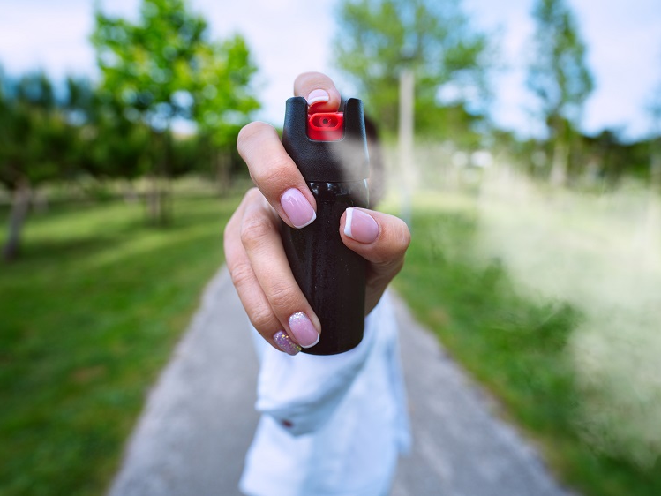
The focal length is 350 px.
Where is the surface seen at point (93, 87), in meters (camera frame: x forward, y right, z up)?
(15.04, -10.02, 6.80)

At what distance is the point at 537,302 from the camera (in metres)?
5.18

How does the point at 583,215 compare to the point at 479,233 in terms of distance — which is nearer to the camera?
the point at 479,233

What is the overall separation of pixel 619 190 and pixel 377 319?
608 inches

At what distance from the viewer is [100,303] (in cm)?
618

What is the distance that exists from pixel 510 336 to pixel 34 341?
247 inches

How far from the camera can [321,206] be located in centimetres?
75

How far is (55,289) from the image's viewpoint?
23.1ft

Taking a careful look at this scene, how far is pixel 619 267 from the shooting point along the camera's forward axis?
6.76 m

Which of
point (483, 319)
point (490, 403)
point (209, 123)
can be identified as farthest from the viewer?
point (209, 123)

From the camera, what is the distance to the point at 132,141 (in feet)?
48.7

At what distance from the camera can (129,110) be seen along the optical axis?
14.2m

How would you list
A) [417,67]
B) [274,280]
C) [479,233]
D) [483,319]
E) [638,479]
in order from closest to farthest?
1. [274,280]
2. [638,479]
3. [483,319]
4. [479,233]
5. [417,67]

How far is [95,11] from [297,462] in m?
16.2

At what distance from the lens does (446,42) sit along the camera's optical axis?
16926 millimetres

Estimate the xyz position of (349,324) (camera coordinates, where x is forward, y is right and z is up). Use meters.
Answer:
(0.84, 0.05, -0.18)

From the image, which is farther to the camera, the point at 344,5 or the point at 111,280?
the point at 344,5

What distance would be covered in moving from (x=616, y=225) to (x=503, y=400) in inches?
434

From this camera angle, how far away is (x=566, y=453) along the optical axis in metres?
2.58

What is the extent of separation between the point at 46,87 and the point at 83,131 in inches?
312

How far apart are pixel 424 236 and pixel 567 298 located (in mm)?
5452

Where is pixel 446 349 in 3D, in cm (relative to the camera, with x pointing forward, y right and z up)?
(418, 141, -123)
